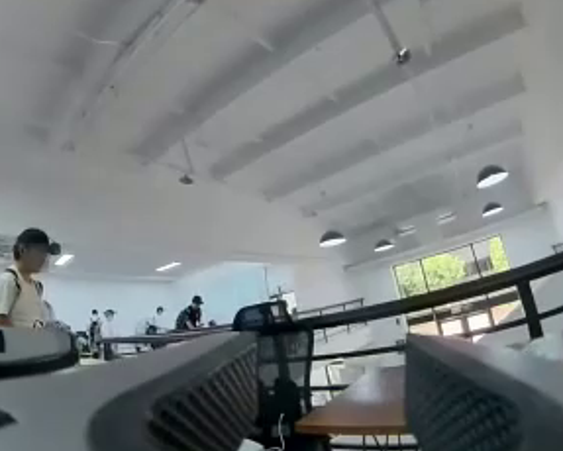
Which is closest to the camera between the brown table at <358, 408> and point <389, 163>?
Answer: The brown table at <358, 408>.
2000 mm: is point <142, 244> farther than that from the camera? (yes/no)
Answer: Yes.
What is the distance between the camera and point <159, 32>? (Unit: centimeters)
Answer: 228.2 cm.
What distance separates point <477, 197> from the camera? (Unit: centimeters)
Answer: 575.4 cm.
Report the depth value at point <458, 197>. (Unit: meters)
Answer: 6.011 m.
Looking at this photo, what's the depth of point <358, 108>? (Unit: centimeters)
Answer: 412.2 cm.
